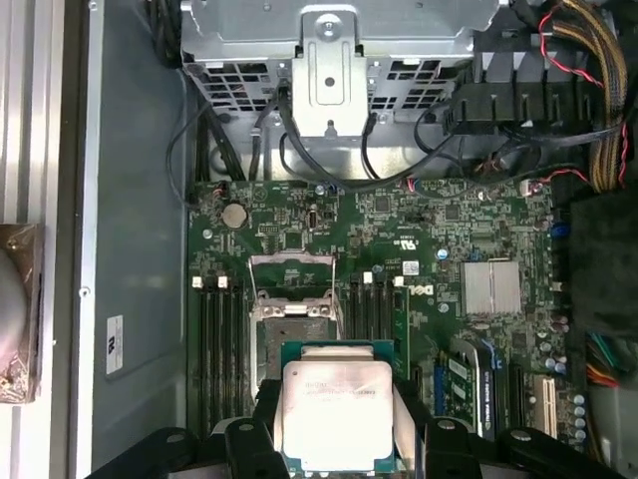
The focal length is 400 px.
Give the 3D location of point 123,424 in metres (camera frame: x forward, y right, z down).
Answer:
(0.226, -0.112, 0.104)

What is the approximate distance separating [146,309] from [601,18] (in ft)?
1.14

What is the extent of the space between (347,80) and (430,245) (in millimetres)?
149

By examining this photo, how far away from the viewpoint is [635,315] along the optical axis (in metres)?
0.24

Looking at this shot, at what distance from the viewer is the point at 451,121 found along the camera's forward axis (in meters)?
0.27

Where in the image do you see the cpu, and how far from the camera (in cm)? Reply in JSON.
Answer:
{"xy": [338, 404], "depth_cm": 15.1}

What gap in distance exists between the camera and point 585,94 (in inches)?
10.23

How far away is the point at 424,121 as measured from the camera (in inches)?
13.83

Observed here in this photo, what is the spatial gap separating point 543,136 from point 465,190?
8.2 centimetres

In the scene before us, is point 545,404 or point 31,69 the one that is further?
point 31,69

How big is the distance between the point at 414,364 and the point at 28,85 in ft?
1.40

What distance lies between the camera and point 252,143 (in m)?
0.35

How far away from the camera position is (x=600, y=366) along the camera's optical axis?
29.3 centimetres

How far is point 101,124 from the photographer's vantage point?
0.19 m

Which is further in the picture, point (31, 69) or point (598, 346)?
point (31, 69)

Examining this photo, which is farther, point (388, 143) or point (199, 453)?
point (388, 143)

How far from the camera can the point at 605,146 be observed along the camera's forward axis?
26.6cm

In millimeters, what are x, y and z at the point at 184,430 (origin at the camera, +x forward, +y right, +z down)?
(109, -37, 52)
